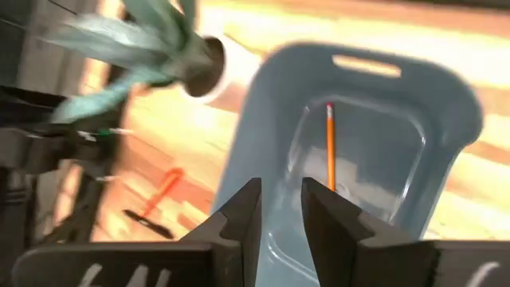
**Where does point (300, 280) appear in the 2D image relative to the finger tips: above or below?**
below

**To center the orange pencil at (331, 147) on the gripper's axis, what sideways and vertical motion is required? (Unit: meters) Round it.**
0.08 right and 0.07 down

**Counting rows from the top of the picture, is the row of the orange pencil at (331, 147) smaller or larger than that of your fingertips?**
smaller

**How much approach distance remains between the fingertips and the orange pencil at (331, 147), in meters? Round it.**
0.21

